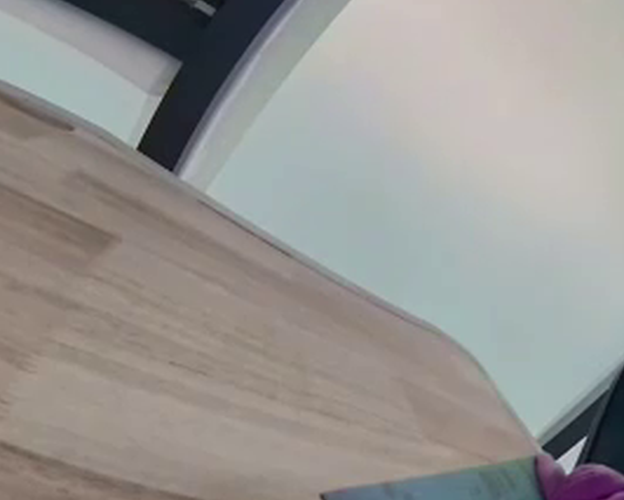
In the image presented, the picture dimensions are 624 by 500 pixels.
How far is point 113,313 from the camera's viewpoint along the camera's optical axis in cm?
16.7

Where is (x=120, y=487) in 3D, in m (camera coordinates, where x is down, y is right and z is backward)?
(0.070, -0.066, -0.093)

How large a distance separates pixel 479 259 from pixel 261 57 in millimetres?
665

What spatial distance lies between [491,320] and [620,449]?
499 millimetres

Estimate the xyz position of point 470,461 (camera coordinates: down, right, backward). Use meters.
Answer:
(0.163, 0.124, -0.224)

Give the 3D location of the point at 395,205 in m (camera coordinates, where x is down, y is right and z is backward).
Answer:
(-0.105, 0.183, -0.810)

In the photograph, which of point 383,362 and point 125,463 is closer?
point 125,463

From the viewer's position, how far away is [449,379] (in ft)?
1.176

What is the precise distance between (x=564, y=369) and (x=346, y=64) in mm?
1153

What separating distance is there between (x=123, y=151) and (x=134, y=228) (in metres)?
0.165

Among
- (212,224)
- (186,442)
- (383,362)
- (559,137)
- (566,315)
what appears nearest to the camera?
(186,442)

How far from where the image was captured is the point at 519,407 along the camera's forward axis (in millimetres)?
1053

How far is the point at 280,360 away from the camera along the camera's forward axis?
21.0 cm

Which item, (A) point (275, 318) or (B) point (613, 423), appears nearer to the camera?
(A) point (275, 318)

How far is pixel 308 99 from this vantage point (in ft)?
2.416

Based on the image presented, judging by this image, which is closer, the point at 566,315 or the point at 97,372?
the point at 97,372

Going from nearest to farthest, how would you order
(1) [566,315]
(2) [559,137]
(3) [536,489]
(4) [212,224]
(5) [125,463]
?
(5) [125,463] → (3) [536,489] → (4) [212,224] → (2) [559,137] → (1) [566,315]

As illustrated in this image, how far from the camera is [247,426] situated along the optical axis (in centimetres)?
14.7

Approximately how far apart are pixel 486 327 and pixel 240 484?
981mm

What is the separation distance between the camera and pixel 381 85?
0.728 m

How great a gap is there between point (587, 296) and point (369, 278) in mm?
708

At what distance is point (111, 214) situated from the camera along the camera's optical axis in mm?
249

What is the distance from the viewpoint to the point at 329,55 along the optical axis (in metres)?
0.709
